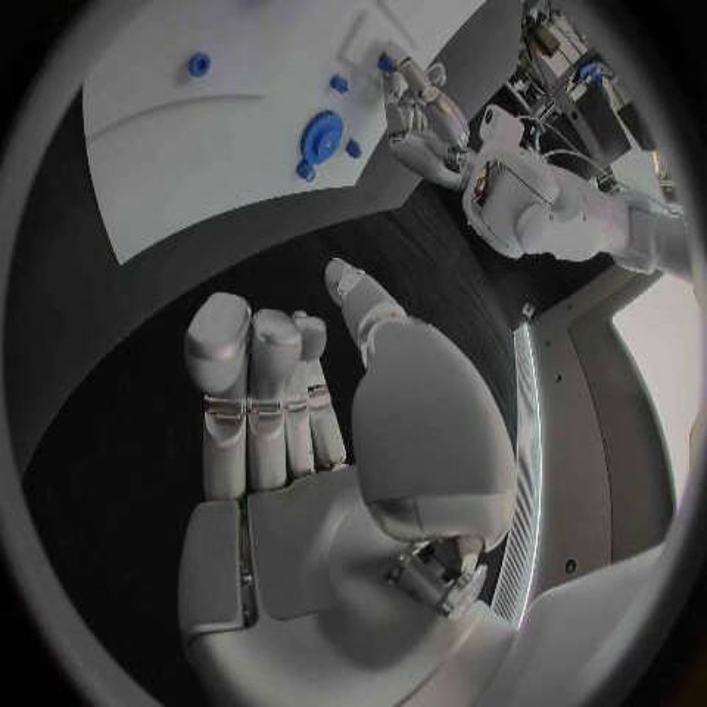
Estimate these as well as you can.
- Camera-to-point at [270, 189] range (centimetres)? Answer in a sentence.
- By my estimate, the point at [270, 189] is 20.7 centimetres from the camera.
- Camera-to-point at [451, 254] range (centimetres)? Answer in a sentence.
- By my estimate, the point at [451, 254] is 158.5 centimetres from the camera.
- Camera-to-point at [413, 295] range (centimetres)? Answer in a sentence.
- By my estimate, the point at [413, 295] is 105.1 centimetres from the camera.
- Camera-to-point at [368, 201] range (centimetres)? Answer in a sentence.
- By my estimate, the point at [368, 201] is 46.1 centimetres from the camera.
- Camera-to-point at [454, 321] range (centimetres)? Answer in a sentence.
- By my estimate, the point at [454, 321] is 122.9 centimetres from the camera.
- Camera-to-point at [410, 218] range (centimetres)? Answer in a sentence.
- By my estimate, the point at [410, 218] is 132.1 centimetres from the camera.
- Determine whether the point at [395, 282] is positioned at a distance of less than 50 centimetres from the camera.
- no
